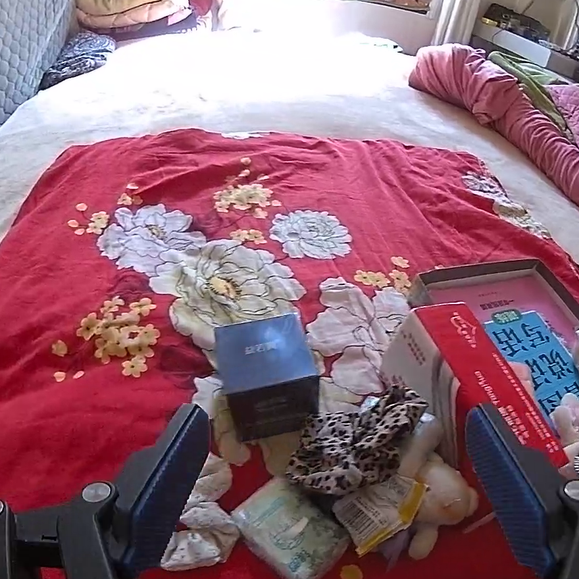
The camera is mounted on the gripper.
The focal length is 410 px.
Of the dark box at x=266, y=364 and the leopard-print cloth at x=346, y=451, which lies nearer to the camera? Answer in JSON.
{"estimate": "leopard-print cloth"}

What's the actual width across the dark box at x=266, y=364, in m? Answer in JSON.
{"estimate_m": 0.073}

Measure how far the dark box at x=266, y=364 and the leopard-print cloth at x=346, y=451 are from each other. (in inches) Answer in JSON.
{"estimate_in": 3.7}

